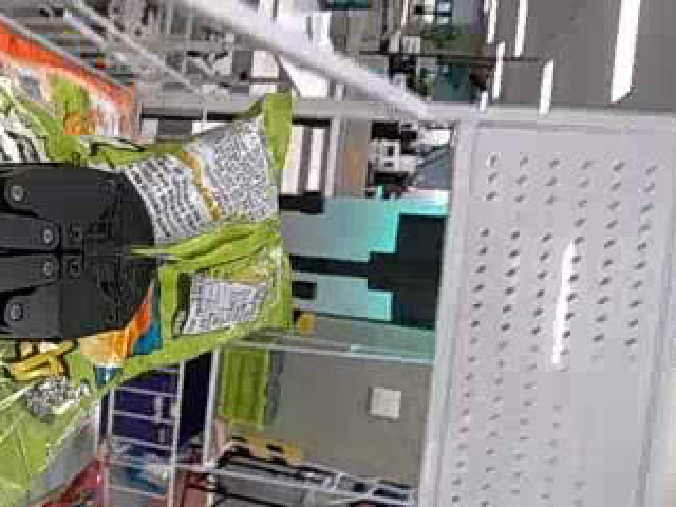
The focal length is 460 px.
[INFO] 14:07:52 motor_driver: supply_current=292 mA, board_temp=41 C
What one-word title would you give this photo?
Grasp
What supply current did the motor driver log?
292 mA
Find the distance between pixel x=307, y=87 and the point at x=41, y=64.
137.1 cm
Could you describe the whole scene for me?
A black gripper is holding a crinkly green package with blocks of printed text on it, and more colourful packaging sits along the left edge. The view is turned on its side, with white wire racks and a pale perforated metal panel nearby. Behind them is a room with a grey floor, teal shapes and bright reflections.
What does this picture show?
A black gripper holds a green printed bag next to white metal shelving in an indoor space.
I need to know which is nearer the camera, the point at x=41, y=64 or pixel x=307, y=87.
It's the point at x=41, y=64.
